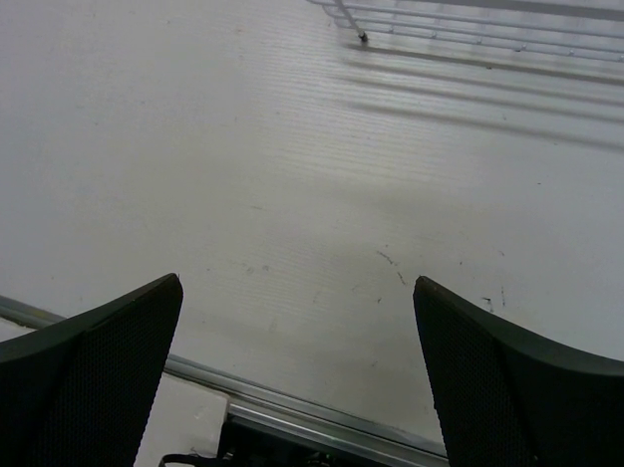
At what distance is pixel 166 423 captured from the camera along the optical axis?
368mm

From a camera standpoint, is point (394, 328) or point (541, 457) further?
point (394, 328)

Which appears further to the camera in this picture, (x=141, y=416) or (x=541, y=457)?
(x=141, y=416)

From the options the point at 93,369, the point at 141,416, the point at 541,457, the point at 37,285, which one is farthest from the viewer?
the point at 37,285

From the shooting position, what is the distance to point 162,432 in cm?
37.0

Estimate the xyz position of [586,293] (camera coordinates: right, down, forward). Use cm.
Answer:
(20.4, 4.4, 28.5)

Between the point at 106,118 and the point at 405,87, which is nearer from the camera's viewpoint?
the point at 405,87

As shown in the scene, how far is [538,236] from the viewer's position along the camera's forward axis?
0.29 meters

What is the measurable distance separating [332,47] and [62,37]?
0.848 feet

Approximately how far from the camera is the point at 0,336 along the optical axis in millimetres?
405

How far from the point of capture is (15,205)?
39.5cm

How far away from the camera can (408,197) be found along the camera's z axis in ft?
1.01

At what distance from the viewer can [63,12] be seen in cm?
36.4

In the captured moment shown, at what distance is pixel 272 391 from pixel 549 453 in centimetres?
31.1

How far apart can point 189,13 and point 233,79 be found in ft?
0.23

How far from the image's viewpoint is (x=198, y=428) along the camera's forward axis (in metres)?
0.36

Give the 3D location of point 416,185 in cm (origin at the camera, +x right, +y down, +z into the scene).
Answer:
(8.2, -3.7, 30.6)

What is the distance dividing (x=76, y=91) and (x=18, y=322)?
24.7 centimetres

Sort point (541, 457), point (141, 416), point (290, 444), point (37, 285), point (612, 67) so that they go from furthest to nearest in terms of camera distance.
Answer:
1. point (37, 285)
2. point (290, 444)
3. point (612, 67)
4. point (141, 416)
5. point (541, 457)

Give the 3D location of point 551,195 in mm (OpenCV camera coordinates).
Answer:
(177, -28, 285)

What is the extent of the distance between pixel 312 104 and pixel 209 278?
0.578ft

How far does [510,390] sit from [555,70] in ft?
0.94

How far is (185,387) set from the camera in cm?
36.2
